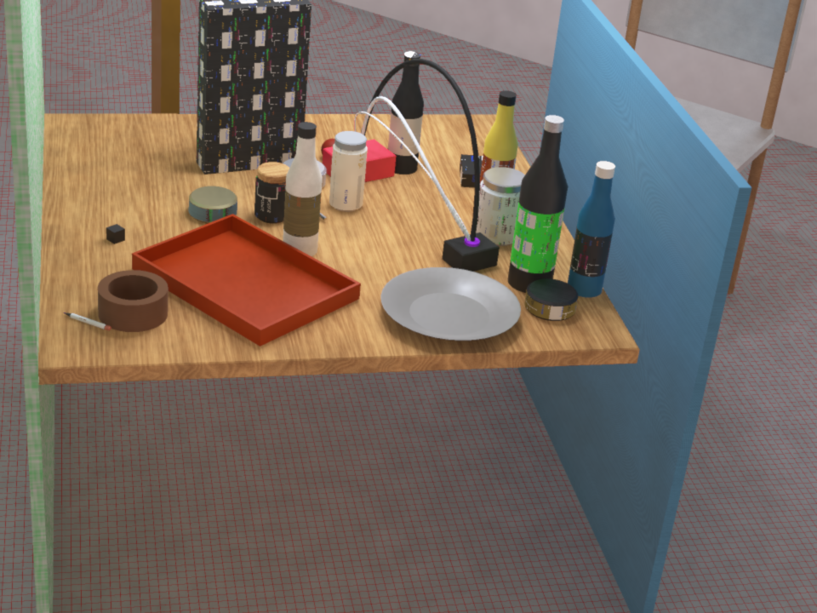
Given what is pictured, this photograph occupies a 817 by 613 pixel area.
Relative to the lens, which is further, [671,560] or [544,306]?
[671,560]

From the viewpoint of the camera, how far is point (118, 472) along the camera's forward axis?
2937 mm

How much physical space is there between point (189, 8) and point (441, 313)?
311.8cm

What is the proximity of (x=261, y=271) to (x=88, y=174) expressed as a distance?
0.460 meters

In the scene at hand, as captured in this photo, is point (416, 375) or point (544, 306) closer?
point (544, 306)

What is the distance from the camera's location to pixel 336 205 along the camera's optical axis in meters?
2.659

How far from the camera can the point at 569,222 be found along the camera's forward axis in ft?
9.846

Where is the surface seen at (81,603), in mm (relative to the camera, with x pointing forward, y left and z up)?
(2611, 578, -524)

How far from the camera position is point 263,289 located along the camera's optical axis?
7.881ft

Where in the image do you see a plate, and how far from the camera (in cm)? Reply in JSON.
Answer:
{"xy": [450, 303], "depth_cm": 241.4}

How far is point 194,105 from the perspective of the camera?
4.490 metres

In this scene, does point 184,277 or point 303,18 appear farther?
point 303,18

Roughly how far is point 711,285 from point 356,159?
675 mm

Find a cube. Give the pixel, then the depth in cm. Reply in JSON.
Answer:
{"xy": [115, 233], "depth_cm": 248.1}

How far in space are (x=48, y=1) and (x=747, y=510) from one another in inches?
127.17

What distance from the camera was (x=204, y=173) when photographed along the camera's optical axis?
2.741m

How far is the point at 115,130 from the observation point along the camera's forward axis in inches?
113.06

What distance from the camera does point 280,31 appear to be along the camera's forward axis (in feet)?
8.709

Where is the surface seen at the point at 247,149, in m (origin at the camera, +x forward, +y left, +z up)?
(2.751, 0.300, 0.292)
